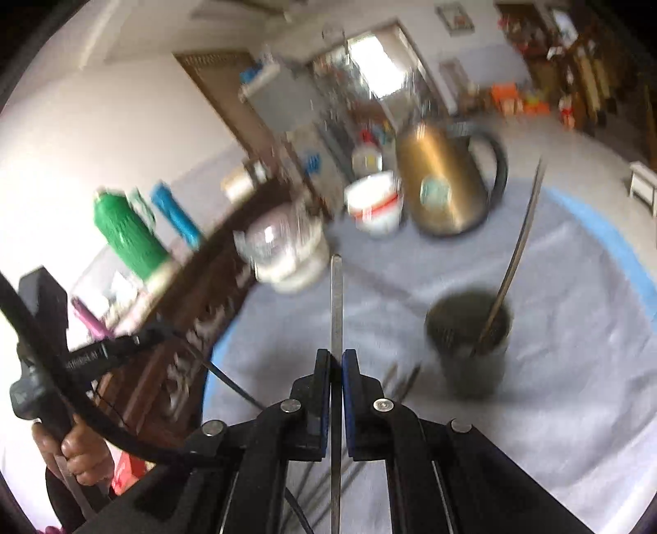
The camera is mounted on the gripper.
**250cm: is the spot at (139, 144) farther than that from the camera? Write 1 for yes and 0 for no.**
0

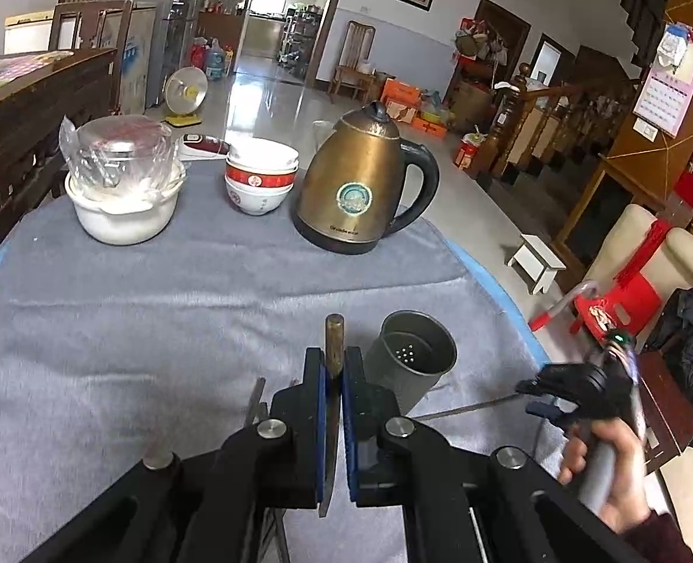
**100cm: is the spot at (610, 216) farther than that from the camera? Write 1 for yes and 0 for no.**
1

